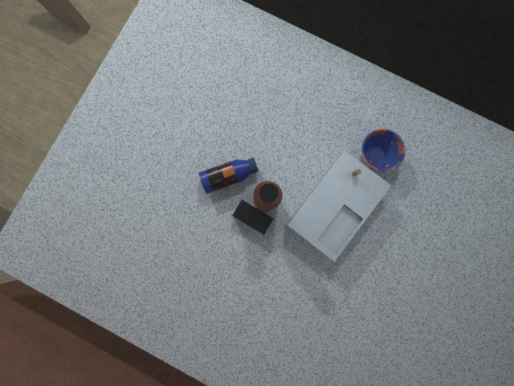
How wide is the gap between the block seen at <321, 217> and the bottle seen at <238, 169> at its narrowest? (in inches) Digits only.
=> 4.3
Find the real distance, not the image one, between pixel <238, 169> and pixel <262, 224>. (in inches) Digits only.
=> 4.6
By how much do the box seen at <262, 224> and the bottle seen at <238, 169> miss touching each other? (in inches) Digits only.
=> 1.4
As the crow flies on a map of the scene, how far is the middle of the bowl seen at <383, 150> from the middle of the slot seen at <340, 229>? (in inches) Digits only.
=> 7.0
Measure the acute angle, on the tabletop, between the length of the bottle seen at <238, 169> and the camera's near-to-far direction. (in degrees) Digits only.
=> 72
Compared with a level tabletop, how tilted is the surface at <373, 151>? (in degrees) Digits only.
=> 1
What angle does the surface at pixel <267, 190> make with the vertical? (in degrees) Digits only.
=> 90
